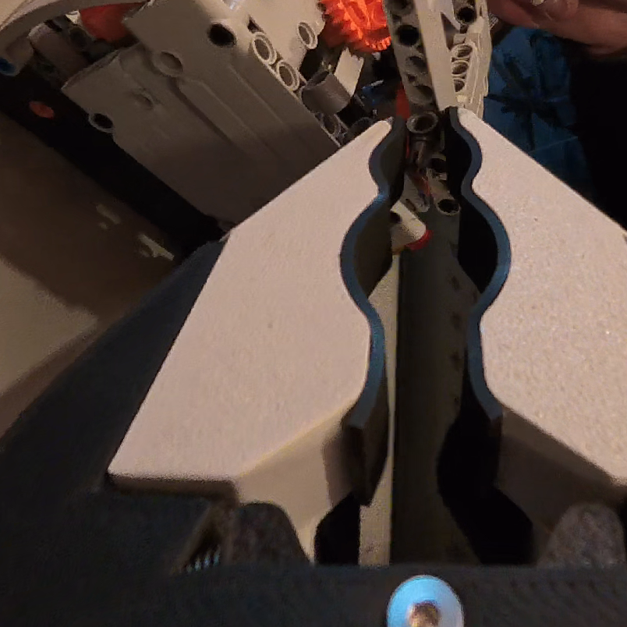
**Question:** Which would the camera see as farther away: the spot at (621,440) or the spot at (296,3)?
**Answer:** the spot at (296,3)

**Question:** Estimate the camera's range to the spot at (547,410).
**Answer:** approximately 70 mm

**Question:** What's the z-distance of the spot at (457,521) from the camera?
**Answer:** approximately 305 mm

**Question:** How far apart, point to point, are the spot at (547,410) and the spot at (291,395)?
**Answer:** approximately 29 mm

